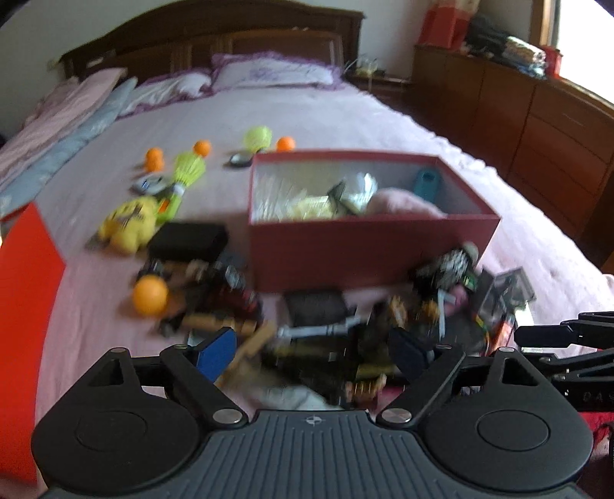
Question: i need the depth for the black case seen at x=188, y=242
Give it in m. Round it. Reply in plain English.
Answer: From the viewpoint of this photo, the black case seen at x=188, y=242 is 0.32m away.

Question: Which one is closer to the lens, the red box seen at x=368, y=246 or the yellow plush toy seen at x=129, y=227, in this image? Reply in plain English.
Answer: Of the red box seen at x=368, y=246 and the yellow plush toy seen at x=129, y=227, the one in front from the camera's view is the red box.

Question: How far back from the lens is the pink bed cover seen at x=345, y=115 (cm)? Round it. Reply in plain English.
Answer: The pink bed cover seen at x=345, y=115 sits 88cm from the camera.

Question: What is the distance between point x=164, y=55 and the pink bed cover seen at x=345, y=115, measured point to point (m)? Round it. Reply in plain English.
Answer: Measured in 3D, the distance from point x=164, y=55 to the pink bed cover seen at x=345, y=115 is 1.33m.

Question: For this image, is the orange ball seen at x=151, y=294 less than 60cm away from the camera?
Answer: yes

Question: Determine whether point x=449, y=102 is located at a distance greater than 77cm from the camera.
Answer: yes

